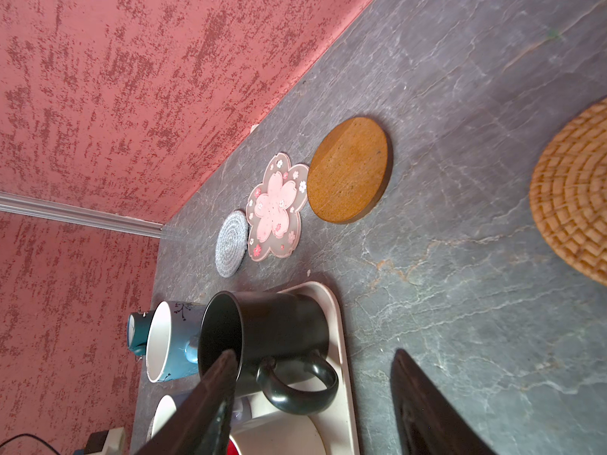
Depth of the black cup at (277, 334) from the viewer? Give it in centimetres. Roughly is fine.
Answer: 22 cm
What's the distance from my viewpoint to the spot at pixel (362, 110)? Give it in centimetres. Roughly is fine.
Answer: 28 cm
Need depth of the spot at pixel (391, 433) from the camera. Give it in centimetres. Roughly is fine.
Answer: 20 cm
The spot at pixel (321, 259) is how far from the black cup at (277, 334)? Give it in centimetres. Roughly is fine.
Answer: 10 cm
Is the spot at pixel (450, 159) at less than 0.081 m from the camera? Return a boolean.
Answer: false
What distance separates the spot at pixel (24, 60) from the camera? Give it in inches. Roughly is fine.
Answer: 14 in
